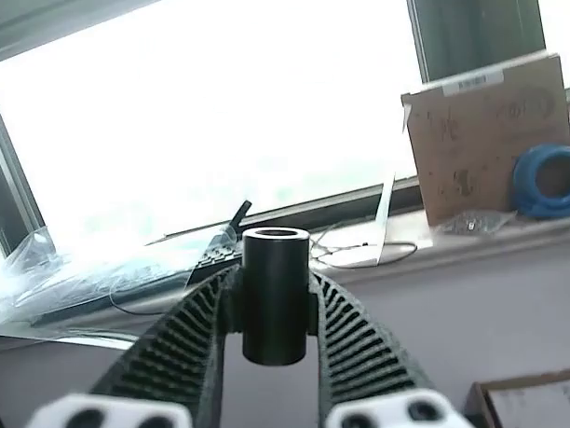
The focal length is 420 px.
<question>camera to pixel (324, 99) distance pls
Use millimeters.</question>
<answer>779 mm</answer>
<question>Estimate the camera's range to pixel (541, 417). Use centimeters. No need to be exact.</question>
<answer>51 cm</answer>
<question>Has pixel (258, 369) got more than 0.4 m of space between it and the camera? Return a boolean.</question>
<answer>true</answer>
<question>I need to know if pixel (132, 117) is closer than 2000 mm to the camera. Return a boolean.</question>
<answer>true</answer>
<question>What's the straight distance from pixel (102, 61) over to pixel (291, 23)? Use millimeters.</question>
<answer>382 mm</answer>
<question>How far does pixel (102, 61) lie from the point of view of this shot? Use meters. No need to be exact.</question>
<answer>0.84 m</answer>
